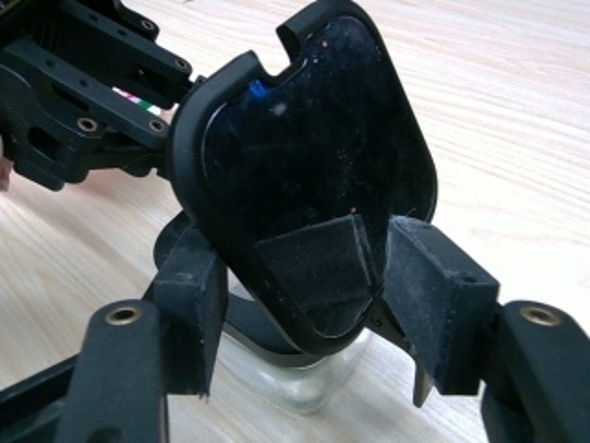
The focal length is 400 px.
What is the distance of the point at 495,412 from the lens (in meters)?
0.069

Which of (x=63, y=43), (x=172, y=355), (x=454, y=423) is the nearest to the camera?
(x=172, y=355)

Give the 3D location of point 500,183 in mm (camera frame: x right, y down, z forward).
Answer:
(130, -24, 260)

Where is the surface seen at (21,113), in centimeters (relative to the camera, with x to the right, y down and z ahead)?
(-7.7, -3.0, 10.8)

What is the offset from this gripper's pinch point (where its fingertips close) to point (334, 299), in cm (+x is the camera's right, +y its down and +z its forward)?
(0.8, 1.6, 0.1)

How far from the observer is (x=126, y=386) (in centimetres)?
5.1

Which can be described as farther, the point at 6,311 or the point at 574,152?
the point at 574,152

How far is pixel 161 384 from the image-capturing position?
2.08 inches

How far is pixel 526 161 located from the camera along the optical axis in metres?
0.271

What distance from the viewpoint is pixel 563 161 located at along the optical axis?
0.884 feet

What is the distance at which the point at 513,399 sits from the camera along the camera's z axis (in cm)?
6.6

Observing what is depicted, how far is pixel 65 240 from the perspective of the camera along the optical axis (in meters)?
0.251

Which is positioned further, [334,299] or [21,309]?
[21,309]

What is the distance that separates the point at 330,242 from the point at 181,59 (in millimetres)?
100

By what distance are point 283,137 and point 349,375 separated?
0.139m

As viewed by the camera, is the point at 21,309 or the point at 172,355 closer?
the point at 172,355

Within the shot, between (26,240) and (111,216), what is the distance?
0.056 metres

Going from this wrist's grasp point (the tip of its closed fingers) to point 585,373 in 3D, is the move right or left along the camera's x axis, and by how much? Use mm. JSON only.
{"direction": "right", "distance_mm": 37}

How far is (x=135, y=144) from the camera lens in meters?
0.121

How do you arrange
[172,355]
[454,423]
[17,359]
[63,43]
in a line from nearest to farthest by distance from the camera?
1. [172,355]
2. [63,43]
3. [454,423]
4. [17,359]

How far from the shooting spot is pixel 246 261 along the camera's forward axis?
0.090 m

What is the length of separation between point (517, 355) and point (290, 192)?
0.179 ft

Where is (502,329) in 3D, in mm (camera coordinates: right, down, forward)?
(35, 18, 69)

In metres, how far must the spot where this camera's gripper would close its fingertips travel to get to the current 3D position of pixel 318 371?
0.101

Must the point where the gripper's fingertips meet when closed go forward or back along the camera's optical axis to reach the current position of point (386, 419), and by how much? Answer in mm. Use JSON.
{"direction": "forward", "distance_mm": 66}

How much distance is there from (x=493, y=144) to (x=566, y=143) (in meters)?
0.048

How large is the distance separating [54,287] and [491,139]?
0.301 metres
